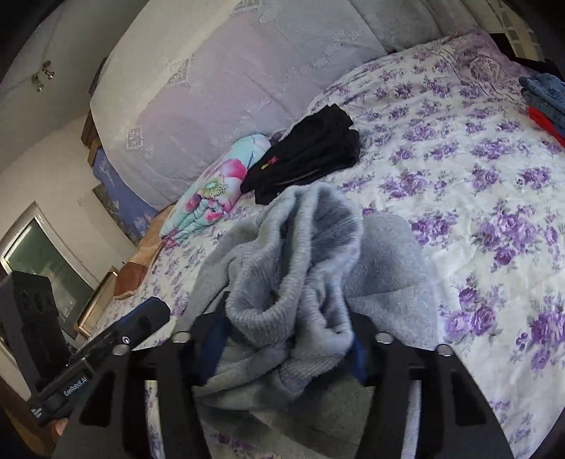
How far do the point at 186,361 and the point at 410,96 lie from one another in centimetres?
69.0

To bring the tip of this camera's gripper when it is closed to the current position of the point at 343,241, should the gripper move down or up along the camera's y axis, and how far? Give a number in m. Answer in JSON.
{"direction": "up", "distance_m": 0.036}

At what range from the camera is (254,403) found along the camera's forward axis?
96 mm

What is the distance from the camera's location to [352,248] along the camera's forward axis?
11.2 cm

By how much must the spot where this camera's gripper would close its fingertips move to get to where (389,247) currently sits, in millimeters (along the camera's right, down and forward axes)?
(74, -32, 11)

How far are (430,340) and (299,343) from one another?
0.077 metres

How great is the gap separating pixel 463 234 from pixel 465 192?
0.066m

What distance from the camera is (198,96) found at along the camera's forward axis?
730mm

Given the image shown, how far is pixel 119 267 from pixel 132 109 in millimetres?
1304

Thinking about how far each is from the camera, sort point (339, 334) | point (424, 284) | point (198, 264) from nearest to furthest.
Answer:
point (339, 334) → point (424, 284) → point (198, 264)

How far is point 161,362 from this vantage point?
58mm

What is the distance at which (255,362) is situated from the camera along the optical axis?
0.095 m

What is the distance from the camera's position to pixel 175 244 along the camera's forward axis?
0.769m

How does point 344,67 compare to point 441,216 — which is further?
point 344,67

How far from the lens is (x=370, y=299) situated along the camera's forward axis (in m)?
0.130

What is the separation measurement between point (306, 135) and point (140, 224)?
1.562 m

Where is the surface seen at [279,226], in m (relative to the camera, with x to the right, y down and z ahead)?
(-0.003, -0.007, 0.108)

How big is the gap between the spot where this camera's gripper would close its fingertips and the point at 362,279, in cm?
5.5

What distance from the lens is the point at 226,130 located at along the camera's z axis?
2.714 ft

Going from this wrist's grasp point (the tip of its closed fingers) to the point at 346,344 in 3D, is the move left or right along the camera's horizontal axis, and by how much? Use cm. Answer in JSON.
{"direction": "right", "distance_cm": 2.4}

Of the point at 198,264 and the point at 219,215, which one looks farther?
the point at 219,215

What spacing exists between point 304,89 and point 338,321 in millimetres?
804

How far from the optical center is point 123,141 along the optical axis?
89.5cm

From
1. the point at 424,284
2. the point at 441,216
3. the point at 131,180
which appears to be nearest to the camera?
the point at 424,284

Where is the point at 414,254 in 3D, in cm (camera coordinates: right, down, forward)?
(9.2, 1.0, 13.2)

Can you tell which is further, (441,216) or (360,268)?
(441,216)

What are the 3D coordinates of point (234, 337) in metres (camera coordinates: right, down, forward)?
(-0.025, 0.049, 0.099)
